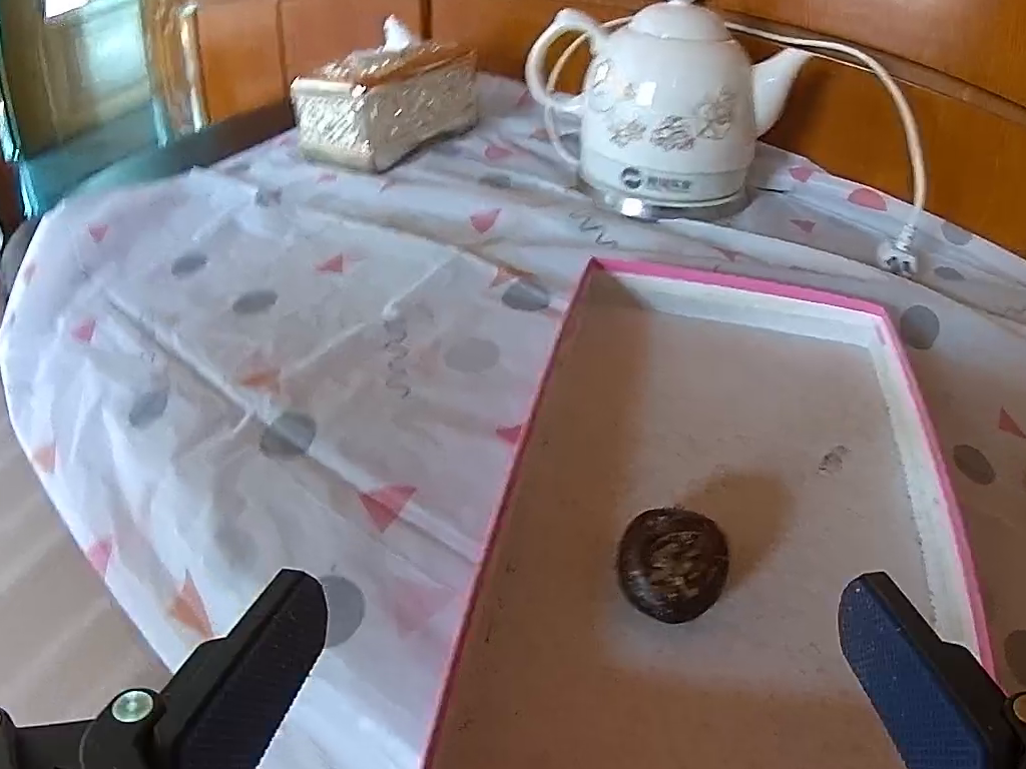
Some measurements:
The dark brown round fruit at (672,565) — how wide is it in reality (centimeters)? Just the number.
4.1

Which is further into the scene, the dark brown round fruit at (672,565) or the white teapot?
white teapot

